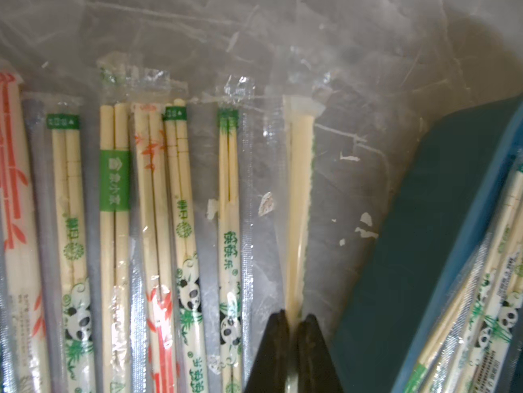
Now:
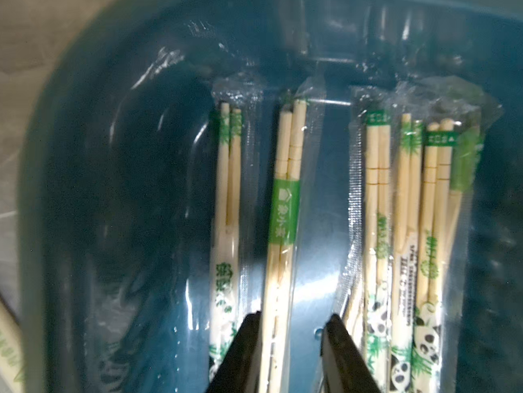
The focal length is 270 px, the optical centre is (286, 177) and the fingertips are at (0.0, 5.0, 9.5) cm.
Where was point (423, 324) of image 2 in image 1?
[508, 305]
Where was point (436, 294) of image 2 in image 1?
[521, 287]
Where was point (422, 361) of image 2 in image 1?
[501, 331]
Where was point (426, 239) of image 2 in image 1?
out of view
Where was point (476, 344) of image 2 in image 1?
out of view
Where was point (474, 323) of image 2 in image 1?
out of view
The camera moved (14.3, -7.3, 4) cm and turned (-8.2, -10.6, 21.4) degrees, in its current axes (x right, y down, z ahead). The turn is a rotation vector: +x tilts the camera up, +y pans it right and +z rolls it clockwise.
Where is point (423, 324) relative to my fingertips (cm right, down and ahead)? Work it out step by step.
Same point in image 1: (508, 305)
Lens distortion: small
Without the rotation = (508, 305) rotated by (8.2, 10.6, -21.4) degrees = (628, 170)
Disparity in x = 628 - 423 = 205 px
Pixels from centre = 628 - 286 = 342 px
Depth = (focal length × move right - pixels from centre × move ahead) / disparity = (270 × 14.3 - 342 × 4) / 205 = (3861 - 1368) / 205 = 2493 / 205 = 12.2 cm
Right of the camera ≈ 6.2 cm
Down from the camera ≈ 6.3 cm
Offset = (right, down, depth) - fingertips = (6.2, 6.3, 12.2) - (0.0, 5.0, 9.5) = (6.2, 1.3, 2.7) cm
Between the fingers? no
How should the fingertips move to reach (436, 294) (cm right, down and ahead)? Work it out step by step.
Same point in image 1: (521, 287)
Lens distortion: small
Without the rotation = (521, 287) rotated by (8.2, 10.6, -21.4) degrees = (641, 145)
Disparity in x = 641 - 436 = 205 px
Pixels from centre = 641 - 286 = 355 px
Depth = (focal length × move right - pixels from centre × move ahead) / disparity = (270 × 14.3 - 355 × 4) / 205 = (3861 - 1420) / 205 = 2441 / 205 = 11.9 cm
Right of the camera ≈ 6.6 cm
Down from the camera ≈ 4.8 cm
Offset = (right, down, depth) - fingertips = (6.6, 4.8, 11.9) - (0.0, 5.0, 9.5) = (6.6, -0.2, 2.4) cm
Between the fingers? no
